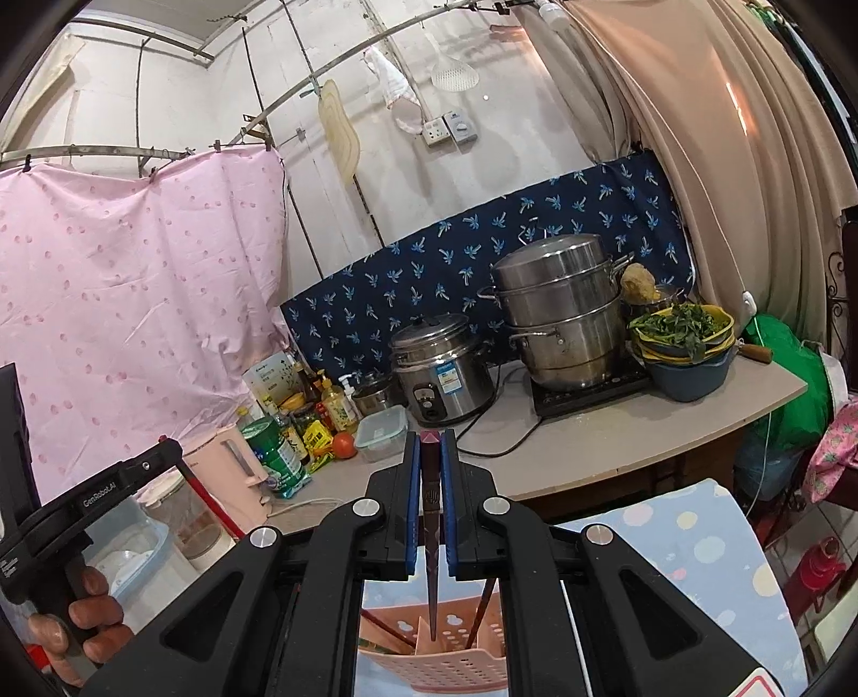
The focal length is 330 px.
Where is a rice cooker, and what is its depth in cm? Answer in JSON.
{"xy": [436, 356], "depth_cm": 83.7}
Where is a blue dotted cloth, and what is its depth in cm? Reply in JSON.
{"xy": [692, 533], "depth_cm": 31.0}
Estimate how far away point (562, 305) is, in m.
0.631
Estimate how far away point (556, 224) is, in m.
0.905
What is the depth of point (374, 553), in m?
0.065
